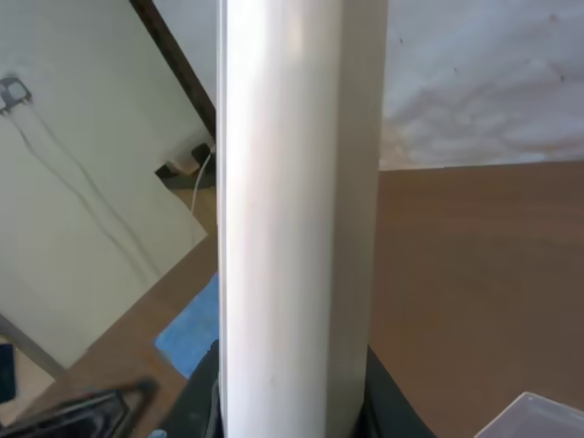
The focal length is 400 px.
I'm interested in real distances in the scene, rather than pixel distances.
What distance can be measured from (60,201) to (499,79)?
1550 mm

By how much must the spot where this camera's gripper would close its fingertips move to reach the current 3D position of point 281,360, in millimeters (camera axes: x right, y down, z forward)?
(-1, -13, -36)

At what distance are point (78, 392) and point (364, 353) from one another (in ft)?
2.61

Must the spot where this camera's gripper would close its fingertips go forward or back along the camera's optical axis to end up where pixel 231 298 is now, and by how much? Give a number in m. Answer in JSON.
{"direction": "back", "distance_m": 0.033}

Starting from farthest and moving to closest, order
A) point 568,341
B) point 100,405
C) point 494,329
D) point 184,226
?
point 184,226 > point 494,329 > point 568,341 > point 100,405

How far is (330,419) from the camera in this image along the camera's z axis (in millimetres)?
65

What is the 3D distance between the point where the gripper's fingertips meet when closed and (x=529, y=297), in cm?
37.9

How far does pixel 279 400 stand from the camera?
0.06 m

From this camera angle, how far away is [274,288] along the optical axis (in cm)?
6.1

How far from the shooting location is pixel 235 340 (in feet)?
0.21

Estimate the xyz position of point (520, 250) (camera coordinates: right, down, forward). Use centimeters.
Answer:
(25.3, 3.4, 44.2)

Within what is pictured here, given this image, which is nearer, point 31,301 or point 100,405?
point 100,405

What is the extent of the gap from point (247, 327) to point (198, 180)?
4.391 feet

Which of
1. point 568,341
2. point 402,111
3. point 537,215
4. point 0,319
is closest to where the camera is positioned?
point 568,341

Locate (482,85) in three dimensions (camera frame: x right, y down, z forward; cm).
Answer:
(25.0, -17.5, 52.6)

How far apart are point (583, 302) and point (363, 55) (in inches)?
15.91

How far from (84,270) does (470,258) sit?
5.077 ft

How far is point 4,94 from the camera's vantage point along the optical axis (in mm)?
1388

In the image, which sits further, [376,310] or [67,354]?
[67,354]

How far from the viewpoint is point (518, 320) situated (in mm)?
378

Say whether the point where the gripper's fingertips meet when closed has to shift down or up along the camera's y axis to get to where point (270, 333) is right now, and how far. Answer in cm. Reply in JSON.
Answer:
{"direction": "up", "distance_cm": 1.7}

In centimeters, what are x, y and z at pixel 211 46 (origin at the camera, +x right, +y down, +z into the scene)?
(-17.8, -37.9, 87.3)

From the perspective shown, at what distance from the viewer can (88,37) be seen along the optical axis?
152.7 centimetres

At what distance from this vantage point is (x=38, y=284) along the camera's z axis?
150.1cm

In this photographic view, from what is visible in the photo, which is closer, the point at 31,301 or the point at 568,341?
the point at 568,341

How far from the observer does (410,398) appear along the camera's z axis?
37.4 cm
